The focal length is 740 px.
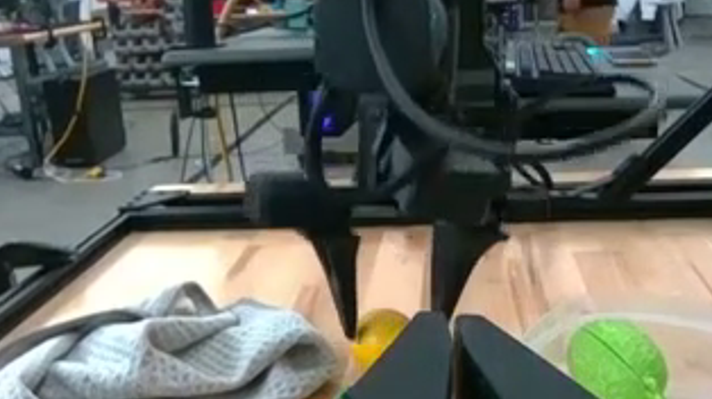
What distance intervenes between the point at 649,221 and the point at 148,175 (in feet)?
10.152

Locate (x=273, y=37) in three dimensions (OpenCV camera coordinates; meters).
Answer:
(-0.126, -0.249, 1.146)

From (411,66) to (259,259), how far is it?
0.356m

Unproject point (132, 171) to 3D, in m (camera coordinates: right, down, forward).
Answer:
(-1.074, -0.135, 3.595)

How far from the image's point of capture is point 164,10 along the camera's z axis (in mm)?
4177

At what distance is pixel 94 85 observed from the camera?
3.661 m

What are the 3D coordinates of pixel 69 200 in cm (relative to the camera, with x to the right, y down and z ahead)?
(-126.3, 0.7, 329.1)

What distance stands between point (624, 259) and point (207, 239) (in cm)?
39.5

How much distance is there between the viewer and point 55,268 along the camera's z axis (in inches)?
24.93

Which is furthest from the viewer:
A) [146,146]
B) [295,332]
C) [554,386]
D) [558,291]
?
[146,146]

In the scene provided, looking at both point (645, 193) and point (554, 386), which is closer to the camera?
point (554, 386)

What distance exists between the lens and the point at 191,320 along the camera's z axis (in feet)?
1.535

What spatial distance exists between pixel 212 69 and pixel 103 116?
9.414 ft

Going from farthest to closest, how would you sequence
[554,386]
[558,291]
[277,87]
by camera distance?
[277,87], [558,291], [554,386]

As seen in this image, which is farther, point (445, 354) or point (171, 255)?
point (171, 255)

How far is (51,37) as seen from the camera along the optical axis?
144.47 inches

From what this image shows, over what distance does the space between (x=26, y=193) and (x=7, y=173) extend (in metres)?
0.488

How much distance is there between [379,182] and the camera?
0.415 metres

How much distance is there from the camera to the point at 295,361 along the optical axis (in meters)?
0.461

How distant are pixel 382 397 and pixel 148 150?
12.829 feet

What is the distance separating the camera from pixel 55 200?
10.849 ft

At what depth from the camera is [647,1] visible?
357.0 centimetres

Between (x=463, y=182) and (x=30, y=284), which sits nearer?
(x=463, y=182)
